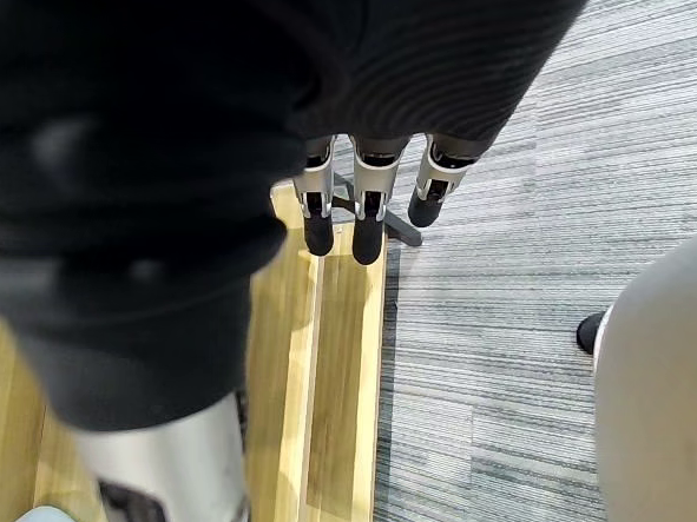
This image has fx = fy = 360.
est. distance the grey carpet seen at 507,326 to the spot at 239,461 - 21.5 inches
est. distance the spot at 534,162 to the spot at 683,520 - 20.4 inches
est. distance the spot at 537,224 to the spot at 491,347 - 7.9 inches
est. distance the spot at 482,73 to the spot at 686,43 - 26.1 inches
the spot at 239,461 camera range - 2.7 inches
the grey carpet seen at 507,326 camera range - 21.3 inches
